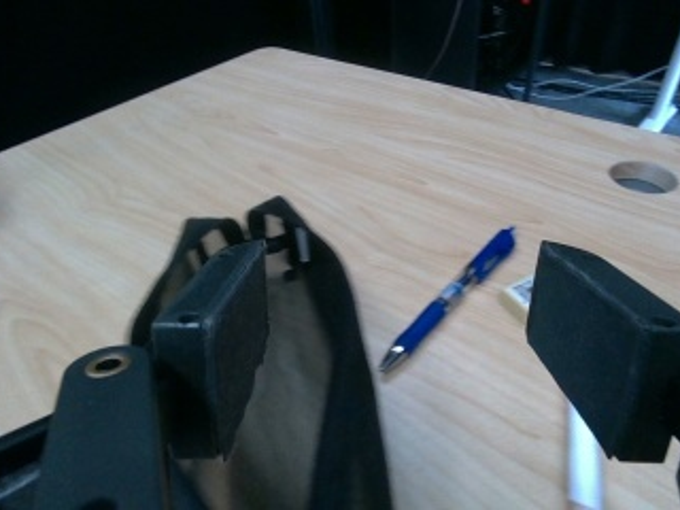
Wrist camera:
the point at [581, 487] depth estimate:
18.5 centimetres
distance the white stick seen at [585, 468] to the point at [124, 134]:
51.8 centimetres
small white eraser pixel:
[519, 292]
